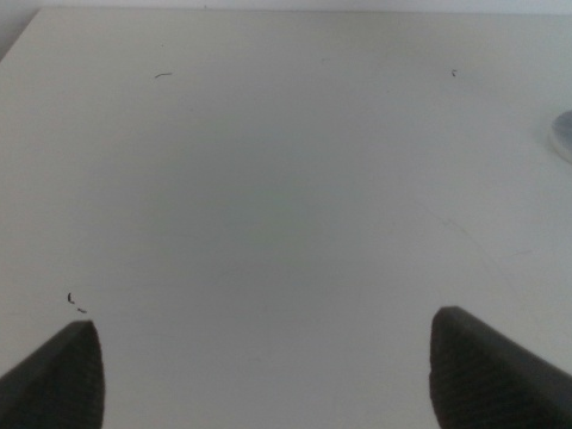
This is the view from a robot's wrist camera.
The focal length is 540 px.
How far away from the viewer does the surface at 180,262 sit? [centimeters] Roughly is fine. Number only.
29

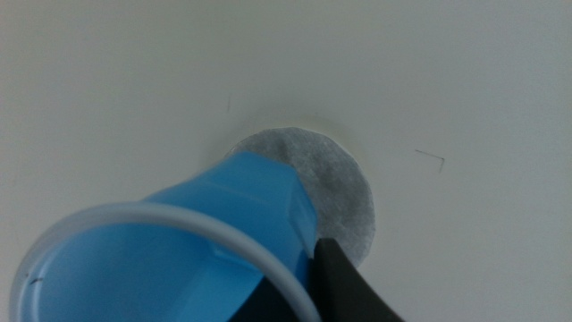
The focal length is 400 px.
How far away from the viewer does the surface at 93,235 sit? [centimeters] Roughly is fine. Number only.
16

